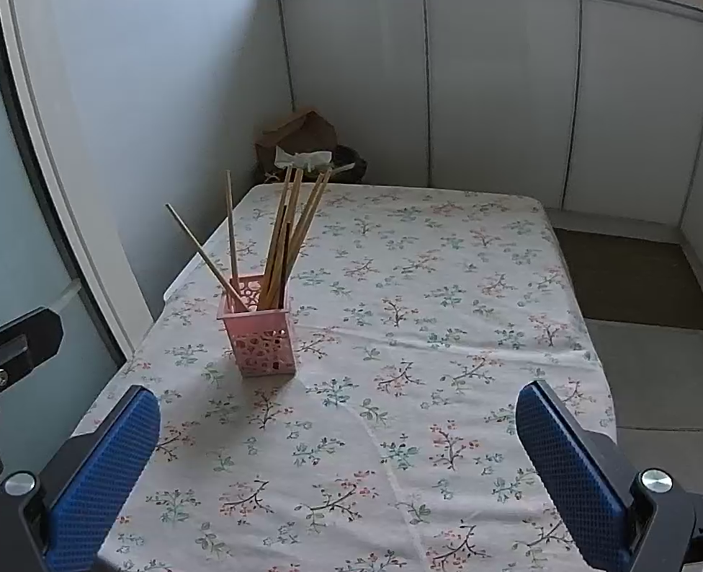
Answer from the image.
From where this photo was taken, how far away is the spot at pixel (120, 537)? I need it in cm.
~33.9 cm
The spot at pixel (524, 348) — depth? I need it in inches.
~20.3 in
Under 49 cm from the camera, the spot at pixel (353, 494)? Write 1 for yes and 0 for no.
1
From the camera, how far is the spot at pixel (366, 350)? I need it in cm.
~54.0 cm
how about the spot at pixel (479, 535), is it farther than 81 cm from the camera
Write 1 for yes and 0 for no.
0
